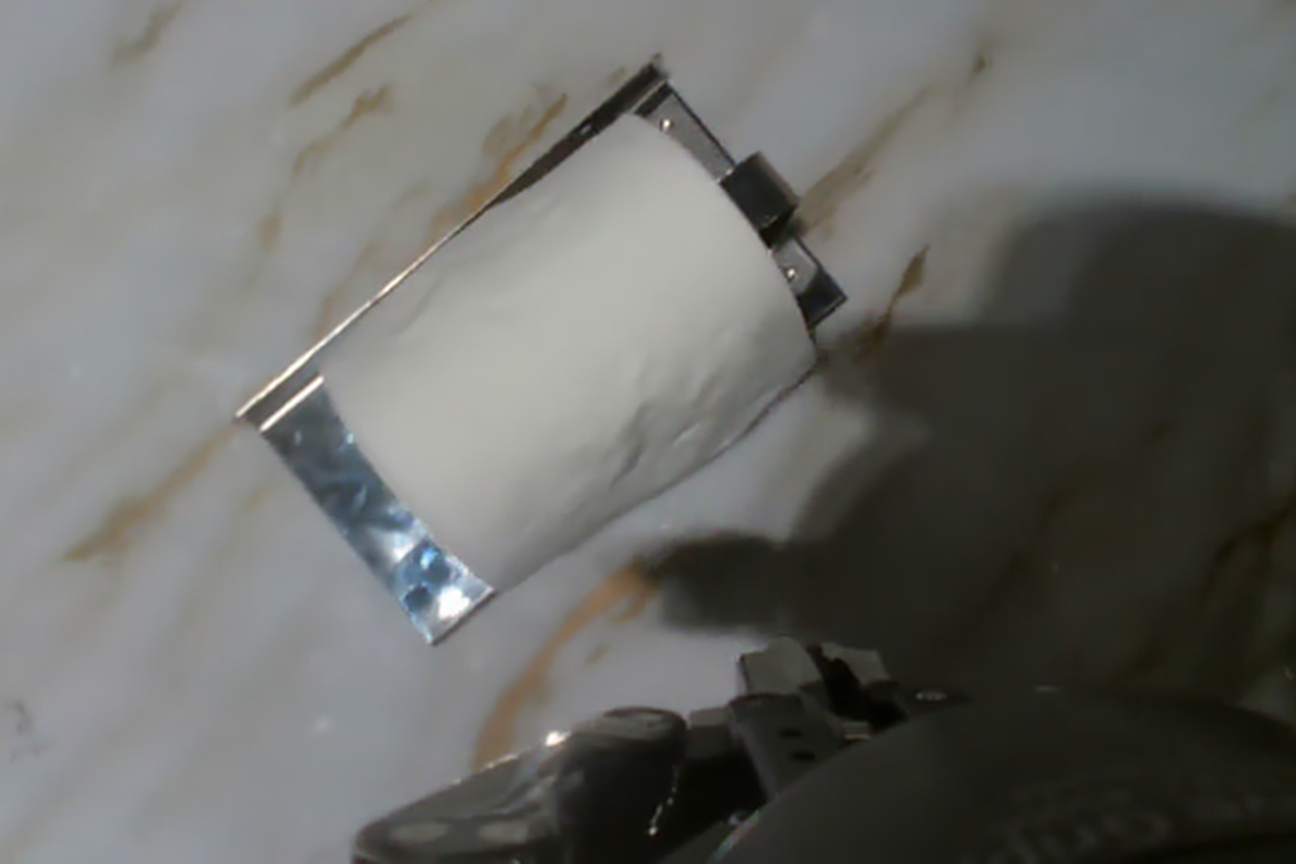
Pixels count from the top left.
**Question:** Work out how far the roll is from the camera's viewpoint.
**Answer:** ~0.259 meters

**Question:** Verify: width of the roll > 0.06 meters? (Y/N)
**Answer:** Y

